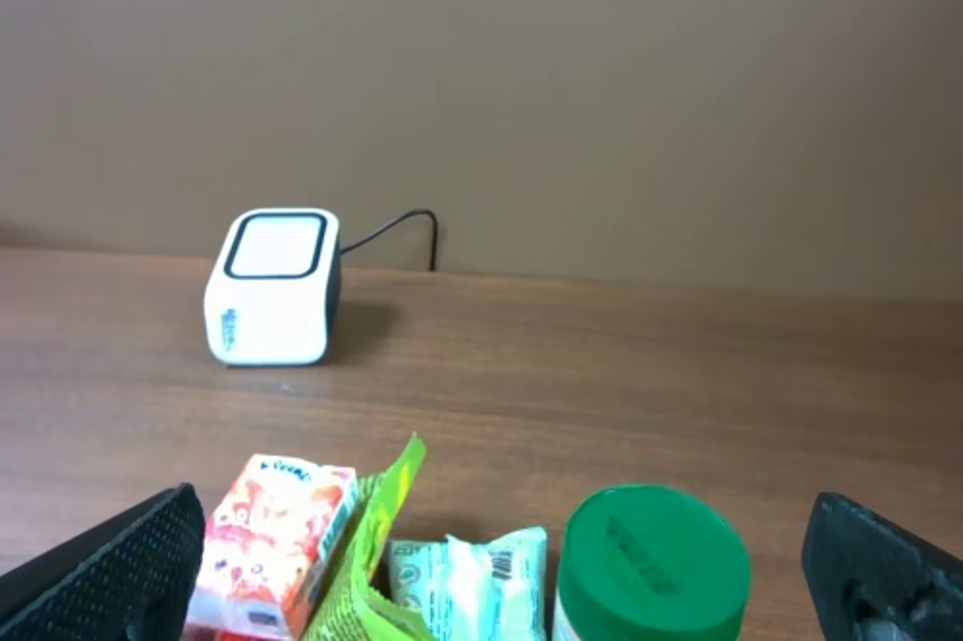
> Is the green snack bag at (x=357, y=609) on the gripper's right or left side?
left
> Where along the depth axis is the green snack bag at (x=357, y=609), counting from the camera? Answer in cm. Digits only.
22.0
> After going 20 centimetres forward, am I still short of the red packet? (Y/N)
N
> Left of the end effector or right of it, where's the red packet?
left
> vertical offset, wrist-cam image, gripper line to the green snack bag at (x=357, y=609)
Answer in cm. Digits only. Use signs: + is up.
-12.3
